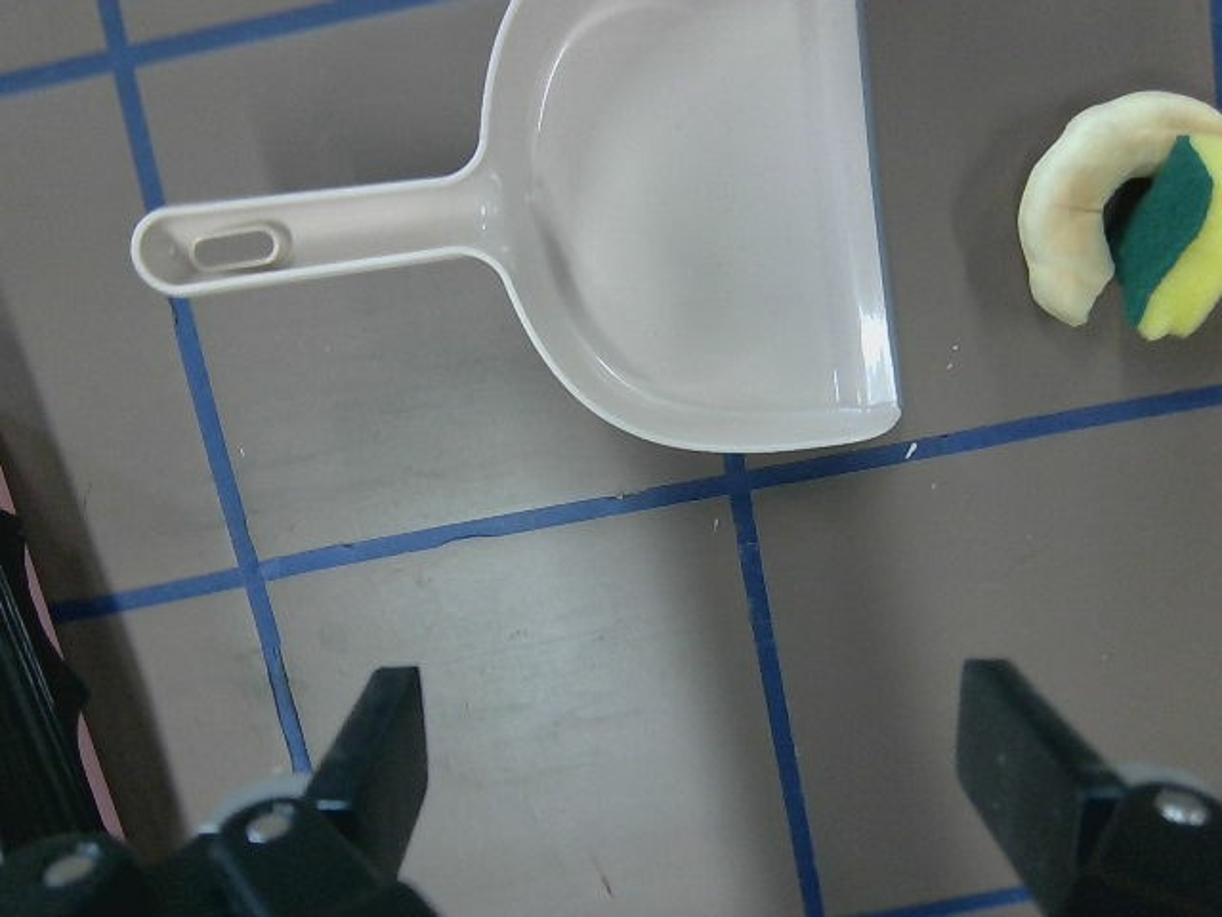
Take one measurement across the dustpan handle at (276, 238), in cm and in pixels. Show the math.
Real size ≈ 13.2 cm
Edges: (132, 257), (500, 211)
Apparent size = sqrt((500 - 132)^2 + (257 - 211)^2) = 371 px
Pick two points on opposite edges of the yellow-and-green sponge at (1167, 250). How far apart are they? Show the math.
Real size ≈ 7.0 cm
Edges: (1167, 157), (1167, 333)
Apparent size = 333 - 157 = 176 px
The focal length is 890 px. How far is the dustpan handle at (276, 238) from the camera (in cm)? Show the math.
Distance from the camera = focal length * real size / apparent size = 890 * 13.2 / 371 = 31.7 cm
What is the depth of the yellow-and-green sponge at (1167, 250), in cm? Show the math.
Distance from the camera = focal length * real size / apparent size = 890 * 7.0 / 176 = 35.4 cm
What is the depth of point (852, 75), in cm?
37.5
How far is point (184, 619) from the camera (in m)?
0.434
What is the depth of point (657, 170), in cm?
39.2
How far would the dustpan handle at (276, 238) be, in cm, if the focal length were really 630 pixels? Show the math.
Distance from the camera = focal length * real size / apparent size = 630 * 13.2 / 371 = 22.4 cm
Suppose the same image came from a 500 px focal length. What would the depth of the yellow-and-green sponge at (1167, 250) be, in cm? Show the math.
Distance from the camera = focal length * real size / apparent size = 500 * 7.0 / 176 = 19.9 cm
